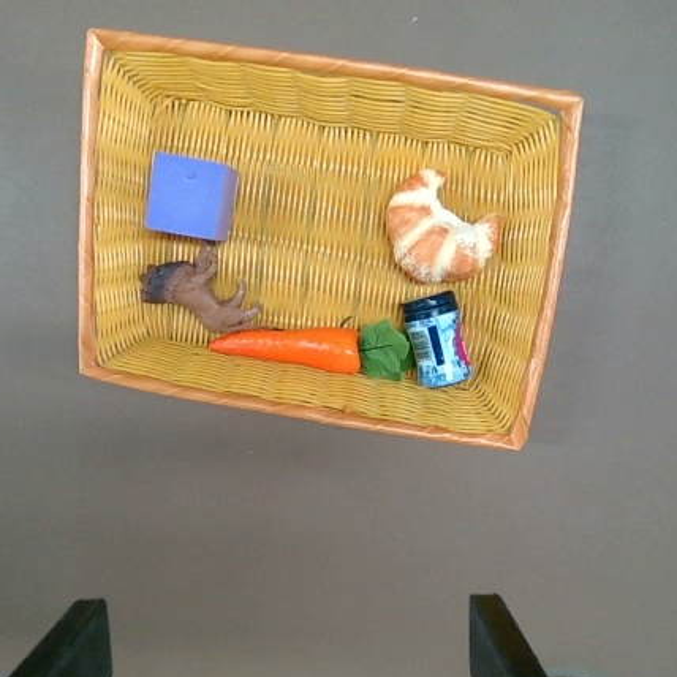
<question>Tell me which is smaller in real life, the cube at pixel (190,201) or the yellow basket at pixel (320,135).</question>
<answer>The cube.</answer>
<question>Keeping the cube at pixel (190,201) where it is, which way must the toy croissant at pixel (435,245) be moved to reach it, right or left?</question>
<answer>Left.</answer>
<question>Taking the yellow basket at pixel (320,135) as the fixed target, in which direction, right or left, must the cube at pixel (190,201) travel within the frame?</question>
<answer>Right.</answer>
